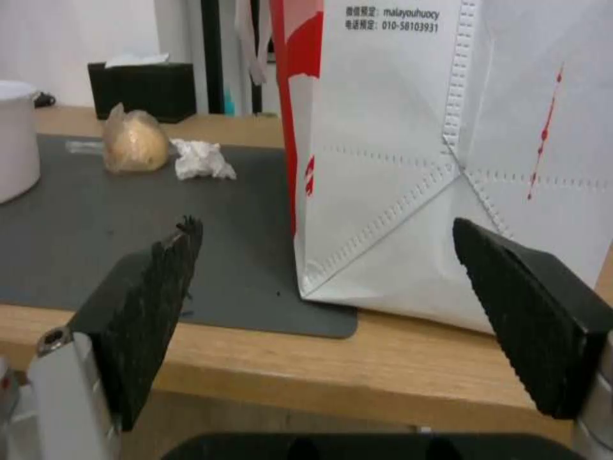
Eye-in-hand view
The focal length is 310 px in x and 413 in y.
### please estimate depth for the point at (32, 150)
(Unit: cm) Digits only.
41.3

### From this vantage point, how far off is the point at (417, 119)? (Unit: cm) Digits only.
20.0

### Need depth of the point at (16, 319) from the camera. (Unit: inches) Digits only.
9.4

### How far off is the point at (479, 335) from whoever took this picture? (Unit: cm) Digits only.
23.6

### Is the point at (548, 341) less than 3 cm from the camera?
no

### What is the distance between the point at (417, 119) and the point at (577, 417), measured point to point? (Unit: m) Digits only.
0.151

